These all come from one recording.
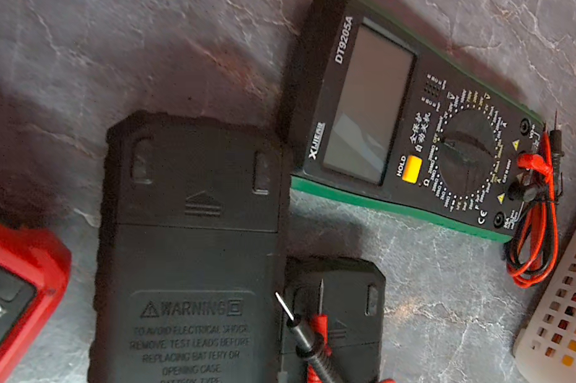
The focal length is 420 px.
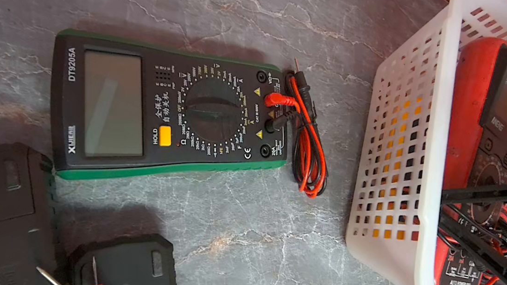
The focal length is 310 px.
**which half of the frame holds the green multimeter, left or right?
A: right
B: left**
B

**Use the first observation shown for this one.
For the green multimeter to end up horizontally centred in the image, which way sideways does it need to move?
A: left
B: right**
A

